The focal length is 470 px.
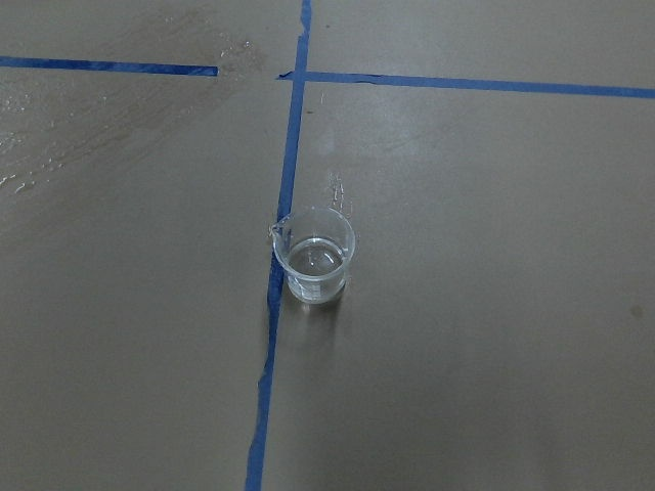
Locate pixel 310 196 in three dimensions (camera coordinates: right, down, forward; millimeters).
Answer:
(-14, -36, 365)

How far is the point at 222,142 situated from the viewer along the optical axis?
1.255 ft

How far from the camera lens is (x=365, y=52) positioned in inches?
16.46

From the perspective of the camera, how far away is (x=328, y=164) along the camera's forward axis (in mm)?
376

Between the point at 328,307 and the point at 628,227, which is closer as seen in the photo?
the point at 328,307

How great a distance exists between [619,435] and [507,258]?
13.4 cm

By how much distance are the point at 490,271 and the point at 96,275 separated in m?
0.28

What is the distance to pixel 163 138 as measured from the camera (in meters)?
0.38

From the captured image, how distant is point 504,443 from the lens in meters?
0.30

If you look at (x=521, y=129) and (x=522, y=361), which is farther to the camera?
(x=521, y=129)

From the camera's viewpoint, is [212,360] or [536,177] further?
[536,177]

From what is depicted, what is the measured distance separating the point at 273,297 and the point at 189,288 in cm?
6.0

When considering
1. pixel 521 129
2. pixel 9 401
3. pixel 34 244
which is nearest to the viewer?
pixel 9 401

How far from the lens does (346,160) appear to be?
0.38 metres

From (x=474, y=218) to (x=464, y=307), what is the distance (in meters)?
0.07

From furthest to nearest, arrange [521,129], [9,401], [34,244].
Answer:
[521,129] → [34,244] → [9,401]

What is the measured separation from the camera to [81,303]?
333mm

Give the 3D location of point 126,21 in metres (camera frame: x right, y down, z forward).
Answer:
(-0.184, -0.202, 0.430)

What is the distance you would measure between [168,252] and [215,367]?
0.304 feet

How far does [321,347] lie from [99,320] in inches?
6.11

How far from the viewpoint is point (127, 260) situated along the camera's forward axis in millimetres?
345

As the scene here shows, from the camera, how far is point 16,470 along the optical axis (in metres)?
0.29

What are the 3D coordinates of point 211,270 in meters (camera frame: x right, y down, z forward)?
(-0.085, 0.019, 0.342)
